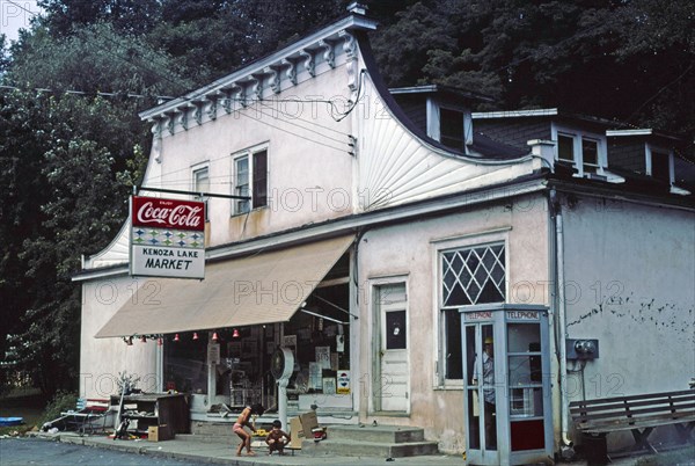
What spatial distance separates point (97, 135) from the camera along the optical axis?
34656 millimetres

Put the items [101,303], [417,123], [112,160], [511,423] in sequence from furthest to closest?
[112,160] > [101,303] > [417,123] > [511,423]

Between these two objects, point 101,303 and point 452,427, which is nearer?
point 452,427

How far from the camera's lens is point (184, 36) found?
154 ft

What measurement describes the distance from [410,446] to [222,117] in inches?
420

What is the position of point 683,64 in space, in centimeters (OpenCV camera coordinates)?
(1145, -573, 3344)

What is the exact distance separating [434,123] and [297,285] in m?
4.63

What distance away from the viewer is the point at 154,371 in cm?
2516

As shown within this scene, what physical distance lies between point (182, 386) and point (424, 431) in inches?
367

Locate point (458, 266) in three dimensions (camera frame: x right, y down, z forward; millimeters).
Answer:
(1900, 567, 16875)

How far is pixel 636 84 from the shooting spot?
116 feet

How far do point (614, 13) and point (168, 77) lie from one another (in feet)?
57.9

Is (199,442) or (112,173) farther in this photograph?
(112,173)

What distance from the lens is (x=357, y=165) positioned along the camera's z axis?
1941cm

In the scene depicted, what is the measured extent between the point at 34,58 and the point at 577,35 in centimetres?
2192

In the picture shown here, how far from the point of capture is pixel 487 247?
16.3 metres

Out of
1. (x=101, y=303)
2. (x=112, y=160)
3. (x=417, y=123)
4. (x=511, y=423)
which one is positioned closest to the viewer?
(x=511, y=423)

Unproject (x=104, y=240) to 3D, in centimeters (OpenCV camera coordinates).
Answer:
(-765, 24, 3097)

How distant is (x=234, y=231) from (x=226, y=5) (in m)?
30.5

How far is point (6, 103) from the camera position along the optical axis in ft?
109

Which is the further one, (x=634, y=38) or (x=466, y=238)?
(x=634, y=38)

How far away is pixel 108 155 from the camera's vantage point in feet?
109

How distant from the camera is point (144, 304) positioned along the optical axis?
23.9 metres
